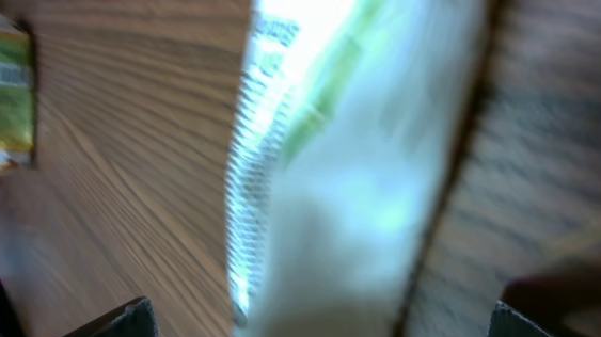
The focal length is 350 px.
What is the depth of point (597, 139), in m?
0.079
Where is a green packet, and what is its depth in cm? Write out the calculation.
Position in the image: (8, 75)
Edge pixels: (8, 22), (8, 167)
Apparent span = 167 - 22 = 145 px
Real span ≈ 12.6 cm
Distance = focal length * real span / apparent span = 350 * 12.6 / 145 = 30.4 cm
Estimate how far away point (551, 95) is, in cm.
8.3
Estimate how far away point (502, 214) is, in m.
0.093
